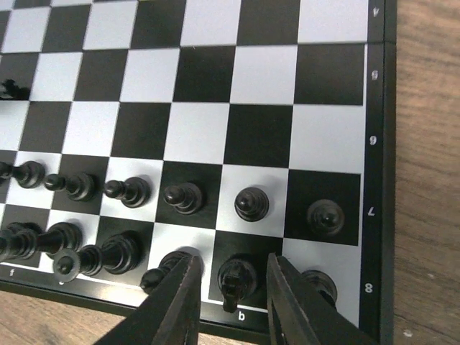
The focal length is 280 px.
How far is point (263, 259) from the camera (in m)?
0.126
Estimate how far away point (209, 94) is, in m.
0.145
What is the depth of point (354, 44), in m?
0.134
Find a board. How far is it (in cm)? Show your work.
Pixel: (259, 94)
Edge pixels: (47, 171), (393, 171)
Apparent size = 393 − 47 = 346 px
Physical size ≈ 17.9 cm
Distance from the camera = focal length × physical size / apparent size = 280 × 17.9 / 346 = 14.5 cm
